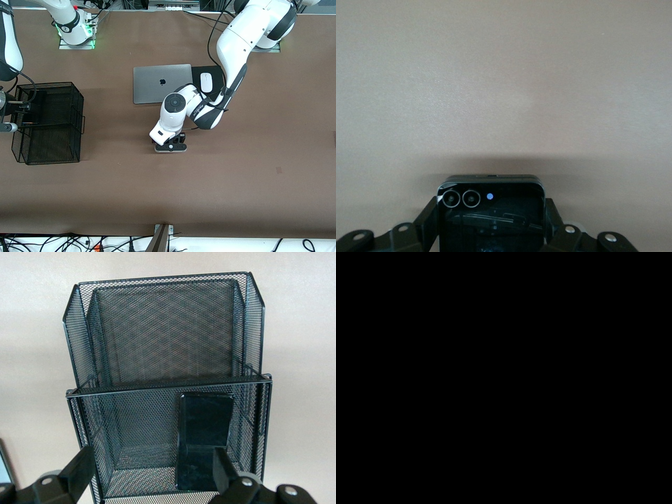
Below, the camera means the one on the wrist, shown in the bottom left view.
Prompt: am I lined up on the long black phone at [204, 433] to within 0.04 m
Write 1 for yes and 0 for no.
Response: 0

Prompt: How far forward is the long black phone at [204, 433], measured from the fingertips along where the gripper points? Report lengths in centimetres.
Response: 10.9 cm ahead.

